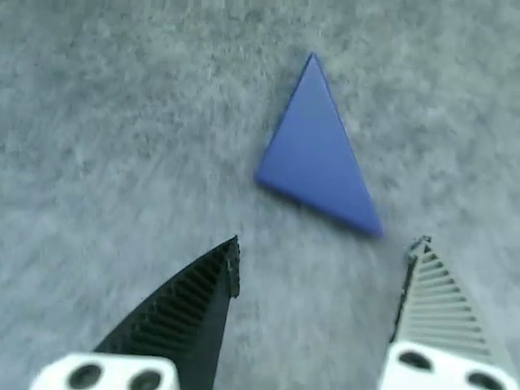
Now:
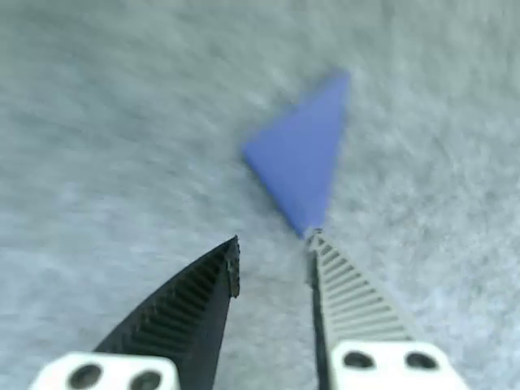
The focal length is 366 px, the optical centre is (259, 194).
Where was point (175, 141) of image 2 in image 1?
[201, 104]
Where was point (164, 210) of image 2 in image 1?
[185, 176]
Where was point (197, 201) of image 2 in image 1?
[221, 170]
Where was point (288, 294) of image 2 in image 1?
[312, 274]
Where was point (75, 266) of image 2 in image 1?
[85, 231]
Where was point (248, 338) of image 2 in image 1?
[265, 319]
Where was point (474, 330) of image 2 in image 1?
[509, 323]
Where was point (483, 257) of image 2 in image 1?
out of view
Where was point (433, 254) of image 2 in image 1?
[471, 239]
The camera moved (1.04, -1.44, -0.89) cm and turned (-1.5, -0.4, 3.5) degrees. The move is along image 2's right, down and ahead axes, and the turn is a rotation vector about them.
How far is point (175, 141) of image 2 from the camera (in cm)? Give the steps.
In image 1: (201, 104)
Lens distortion: small
With the camera's turn undone = (201, 104) rotated by (1.5, 0.4, -3.5) degrees = (198, 98)
Parallax in y = 98 - 141 = -43 px
Pixels from centre = 98 - 194 = -96 px
Depth = (focal length · move down - pixels from centre · move ahead) / parallax = (366 · (-1.44) - (-96) · (-0.89)) / (-43) = (-527.04 - 85.44) / (-43) = -612.48 / (-43) = 14.2 cm
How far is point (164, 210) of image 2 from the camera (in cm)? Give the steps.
In image 1: (185, 176)
Lens distortion: small
With the camera's turn undone = (185, 176) rotated by (1.5, 0.4, -3.5) degrees = (186, 171)
Parallax in y = 171 - 210 = -39 px
Pixels from centre = 171 - 194 = -23 px
Depth = (focal length · move down - pixels from centre · move ahead) / parallax = (366 · (-1.44) - (-23) · (-0.89)) / (-39) = (-527.04 - 20.47) / (-39) = -547.51 / (-39) = 14.0 cm
